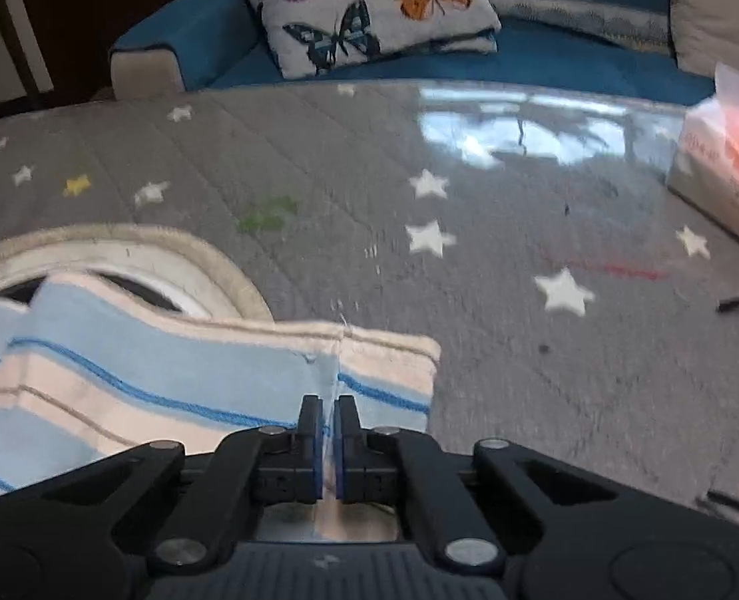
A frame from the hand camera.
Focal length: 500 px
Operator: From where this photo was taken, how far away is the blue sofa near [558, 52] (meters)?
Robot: about 1.232 meters
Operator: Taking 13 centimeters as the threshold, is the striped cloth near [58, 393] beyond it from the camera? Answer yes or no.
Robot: yes
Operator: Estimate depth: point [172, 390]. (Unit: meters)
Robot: about 0.191 meters
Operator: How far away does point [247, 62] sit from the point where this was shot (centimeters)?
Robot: about 122.3 centimeters
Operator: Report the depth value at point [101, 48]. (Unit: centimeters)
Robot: about 188.1 centimeters
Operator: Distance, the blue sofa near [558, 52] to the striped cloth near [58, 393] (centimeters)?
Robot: about 146.7 centimeters
